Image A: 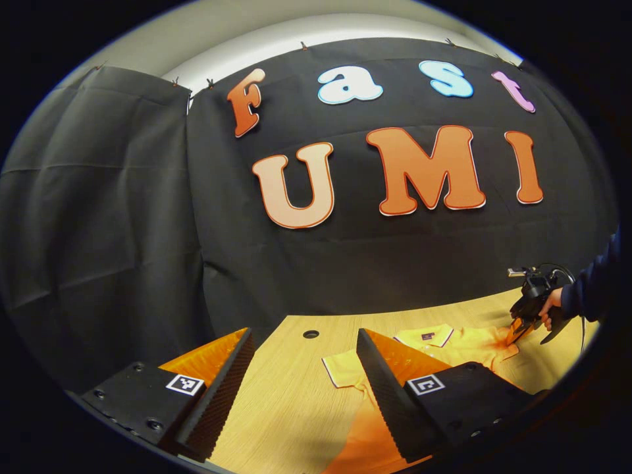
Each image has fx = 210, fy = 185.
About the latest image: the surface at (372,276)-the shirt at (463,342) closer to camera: The shirt at (463,342)
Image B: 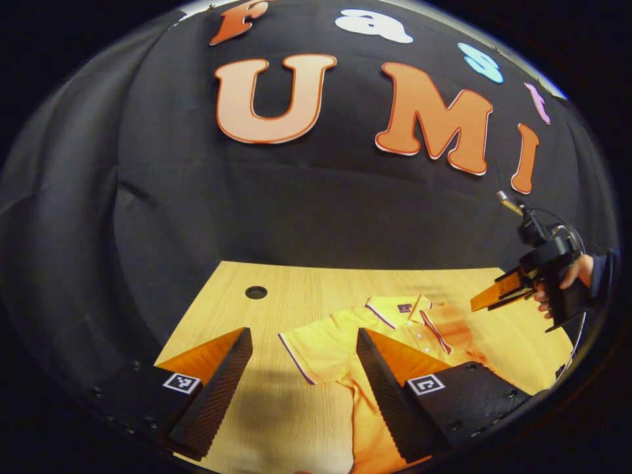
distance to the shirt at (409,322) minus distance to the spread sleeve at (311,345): 6cm
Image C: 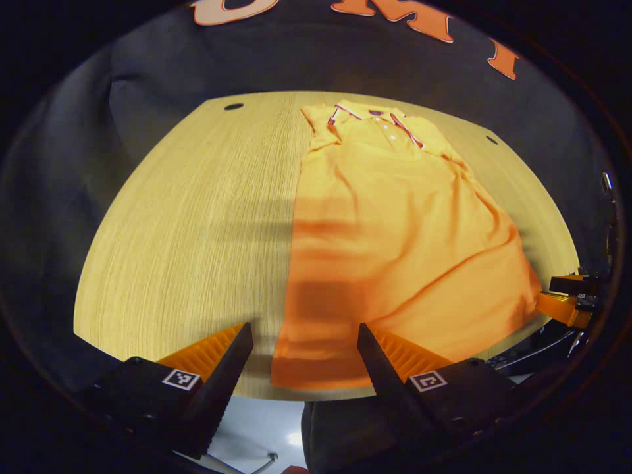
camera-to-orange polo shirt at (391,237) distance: 22cm
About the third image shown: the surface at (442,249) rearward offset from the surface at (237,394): 9cm
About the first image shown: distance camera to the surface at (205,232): 78cm
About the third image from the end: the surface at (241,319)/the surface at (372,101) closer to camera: The surface at (372,101)
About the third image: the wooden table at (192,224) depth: 23cm
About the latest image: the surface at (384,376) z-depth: 8cm
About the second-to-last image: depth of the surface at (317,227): 60cm
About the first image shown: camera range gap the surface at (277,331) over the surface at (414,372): 63cm
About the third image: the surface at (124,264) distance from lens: 19cm
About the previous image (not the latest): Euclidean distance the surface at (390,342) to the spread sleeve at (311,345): 29cm
